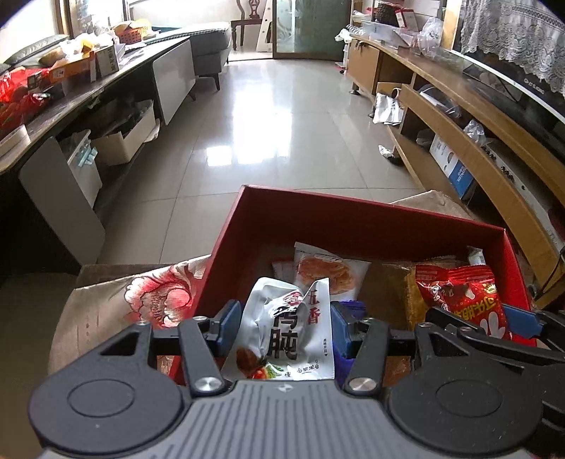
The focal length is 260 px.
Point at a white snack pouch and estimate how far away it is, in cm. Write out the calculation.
Location: (314, 263)
Endpoints: (295, 265), (361, 284)
Apparent span = √((361 - 295)² + (284 - 265)²) = 69 px
Actual span ≈ 5.7 cm
Depth = focal length × actual span / apparent span = 260 × 5.7 / 69 = 21.5 cm
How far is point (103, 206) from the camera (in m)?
0.518
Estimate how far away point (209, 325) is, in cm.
10.6
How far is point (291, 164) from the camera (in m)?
0.836
